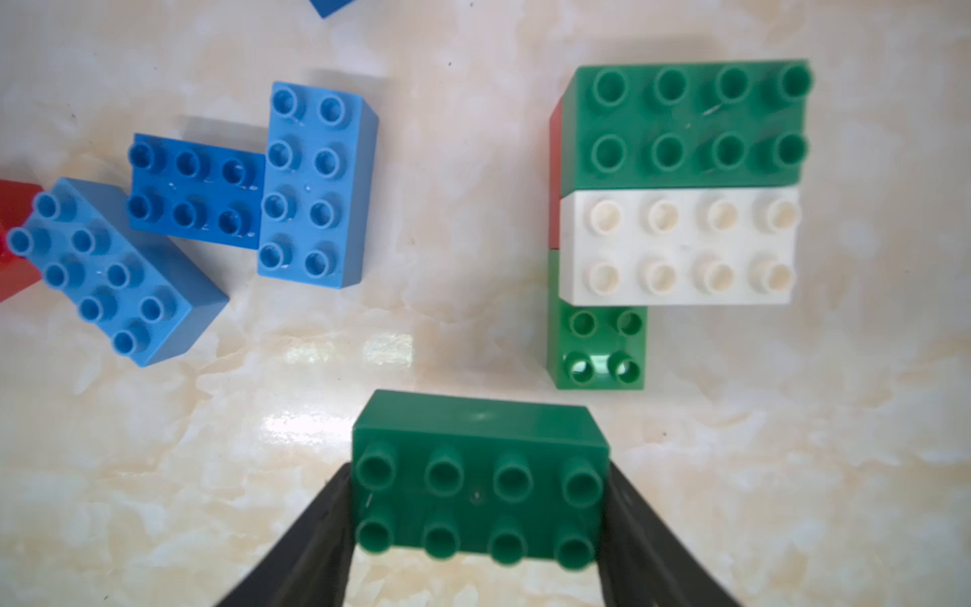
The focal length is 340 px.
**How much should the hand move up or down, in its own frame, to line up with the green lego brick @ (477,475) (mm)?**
up: 15 mm

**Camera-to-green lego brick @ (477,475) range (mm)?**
81 mm

